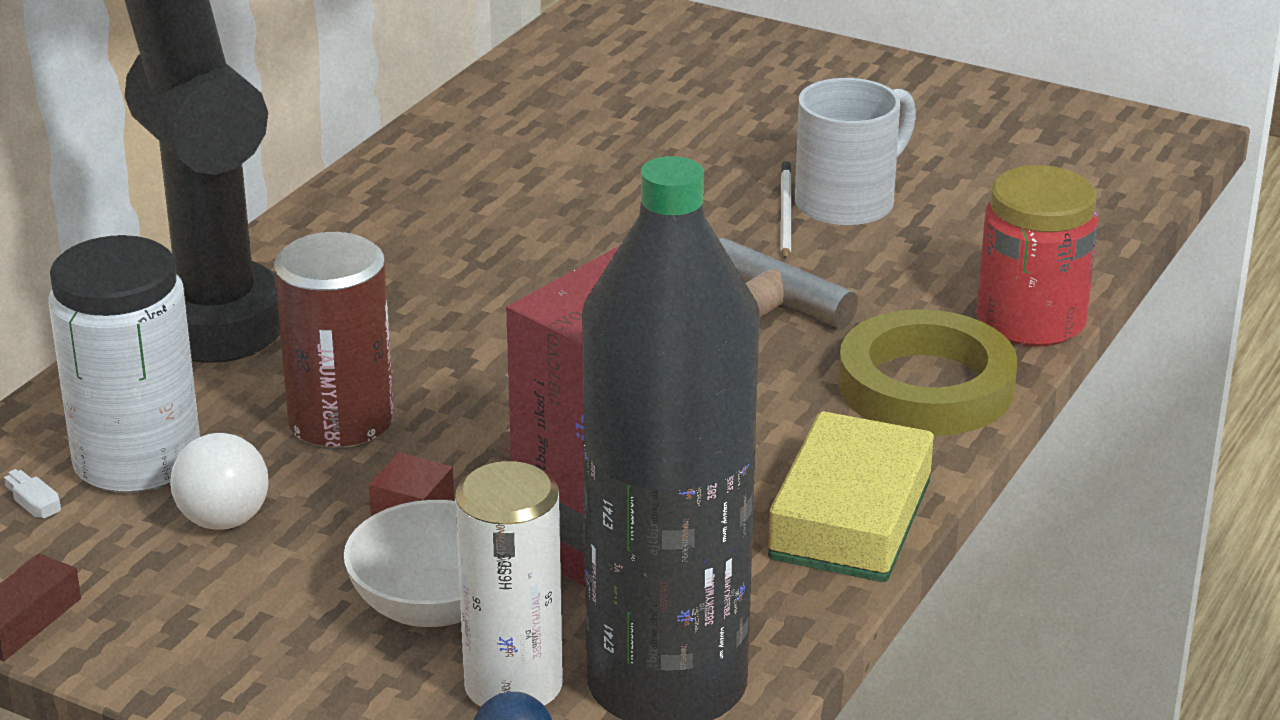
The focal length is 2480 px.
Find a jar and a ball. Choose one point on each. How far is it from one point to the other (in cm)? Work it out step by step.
Jar: at (123, 361), depth ≈ 144.1 cm
Ball: at (219, 481), depth ≈ 143.1 cm
Difference across the image ≈ 9.0 cm
Depth difference = 144.1 − 143.1 = 1.0 cm
Distance = √(difference across the image² + depth difference²) = √(9.0² + 1.0²) = 9.1 cm
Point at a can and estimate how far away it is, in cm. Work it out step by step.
Pixel: (335, 339)
Edge pixels: (326, 232), (345, 448)
Span in the image = √((345 − 326)² + (448 − 232)²) = 217 px
Actual span ≈ 13.4 cm
Distance from the camera = focal length × actual span ÷ span in the image = 2480 × 13.4 ÷ 217 = 153.1 cm
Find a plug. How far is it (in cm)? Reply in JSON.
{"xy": [33, 494], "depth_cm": 147.7}
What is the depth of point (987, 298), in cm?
163.8
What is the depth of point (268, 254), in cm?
174.1
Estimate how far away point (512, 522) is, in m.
1.253
